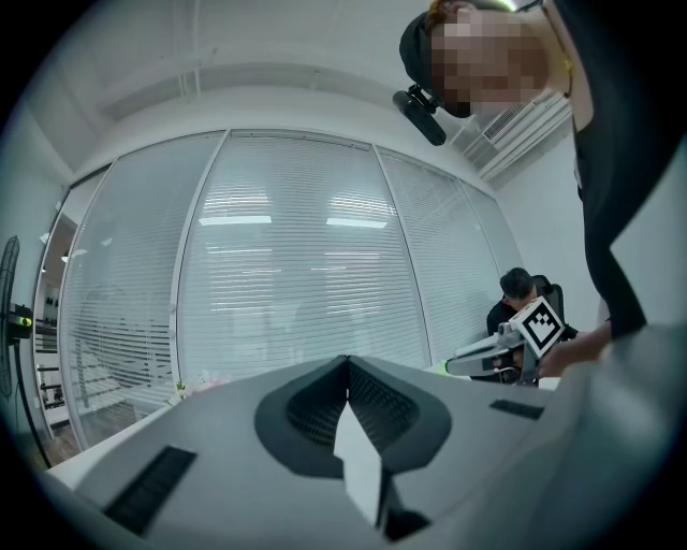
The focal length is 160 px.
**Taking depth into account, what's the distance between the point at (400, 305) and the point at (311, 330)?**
Around 17.1 inches.

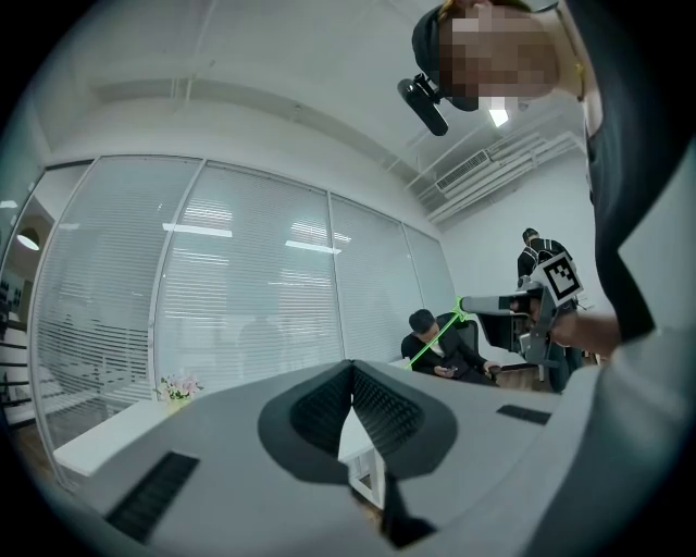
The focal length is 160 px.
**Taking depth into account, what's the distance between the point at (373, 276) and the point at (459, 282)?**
Around 73.0 inches.

